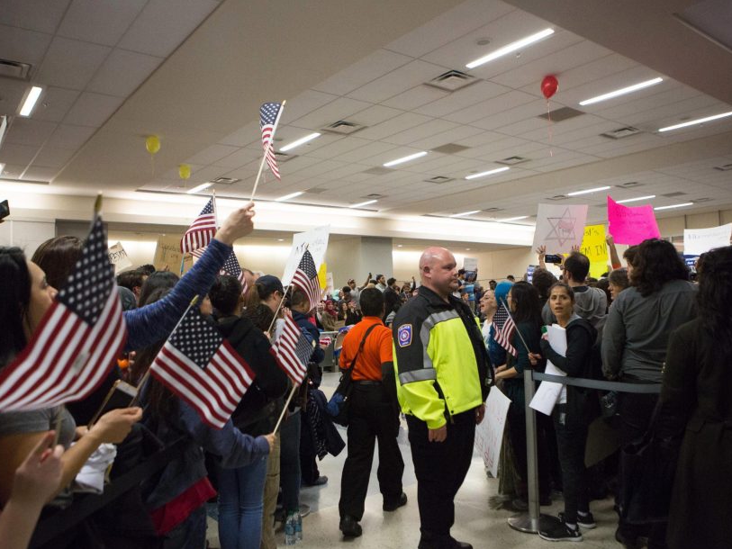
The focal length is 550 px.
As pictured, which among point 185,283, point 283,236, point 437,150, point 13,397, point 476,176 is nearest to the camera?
point 13,397

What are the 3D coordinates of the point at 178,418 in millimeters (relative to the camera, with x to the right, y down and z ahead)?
(-728, 558, 2120)

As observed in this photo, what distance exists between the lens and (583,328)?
3549 mm

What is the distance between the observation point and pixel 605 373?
345cm

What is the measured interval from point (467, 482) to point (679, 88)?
6080 millimetres

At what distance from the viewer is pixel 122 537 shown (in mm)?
1636

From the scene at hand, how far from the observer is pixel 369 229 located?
1699cm

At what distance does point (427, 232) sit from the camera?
18566 millimetres

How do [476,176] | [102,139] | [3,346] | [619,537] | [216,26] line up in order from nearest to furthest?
[3,346], [619,537], [216,26], [102,139], [476,176]

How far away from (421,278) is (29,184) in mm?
10940

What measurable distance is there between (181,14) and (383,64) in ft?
7.36

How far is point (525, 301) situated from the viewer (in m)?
4.00

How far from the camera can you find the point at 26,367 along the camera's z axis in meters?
1.05

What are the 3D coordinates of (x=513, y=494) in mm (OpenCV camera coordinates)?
(1089, 1625, 4088)

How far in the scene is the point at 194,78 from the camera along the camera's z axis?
20.0 ft

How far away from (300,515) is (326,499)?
1.62 feet

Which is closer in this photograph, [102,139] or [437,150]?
[102,139]

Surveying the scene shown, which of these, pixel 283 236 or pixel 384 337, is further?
pixel 283 236

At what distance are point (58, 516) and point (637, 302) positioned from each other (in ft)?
10.1

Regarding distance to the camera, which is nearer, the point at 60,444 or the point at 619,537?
the point at 60,444

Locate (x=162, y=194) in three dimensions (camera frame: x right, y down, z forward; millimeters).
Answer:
(-4805, -1882, 12843)

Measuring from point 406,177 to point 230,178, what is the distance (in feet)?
12.3

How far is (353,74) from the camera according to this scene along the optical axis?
6326 millimetres
